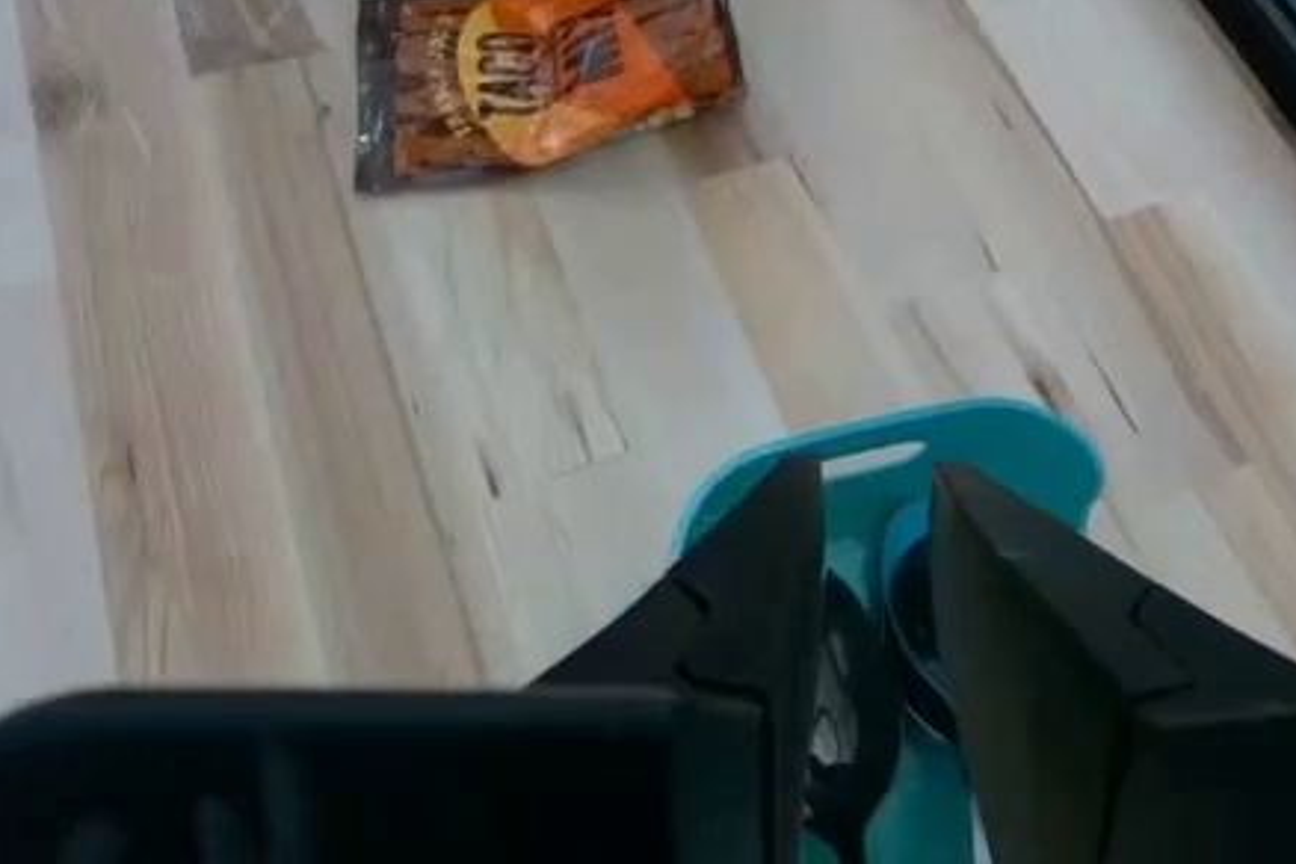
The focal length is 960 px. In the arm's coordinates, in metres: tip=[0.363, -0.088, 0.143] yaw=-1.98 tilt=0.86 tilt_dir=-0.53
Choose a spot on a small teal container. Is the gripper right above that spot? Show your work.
Small teal container: at (1004, 436)
Going straight down, the gripper lands at: (744, 692)
Offset right in the picture ≈ 0.054 m
Offset up in the picture ≈ 0.052 m
Picture right, in the arm's axes = (cos(yaw), sin(yaw)) = (cos(-1.98), sin(-1.98)) = (-0.398, -0.917)
Picture up, in the arm's axes = (-sin(yaw), cos(yaw)) = (0.917, -0.398)
Move = offset right · picture right + offset up · picture up = 0.054 · (-0.398, -0.917) + 0.052 · (0.917, -0.398) = (0.026, -0.070) m
Goal = tip + move = (0.363, -0.088) + (0.026, -0.070) = (0.389, -0.158) m
Distance to move = √(0.026² + (-0.070)²) = 0.075 m
Lined up (within 0.02 m)? 0.075 ≥ 0.02, so no
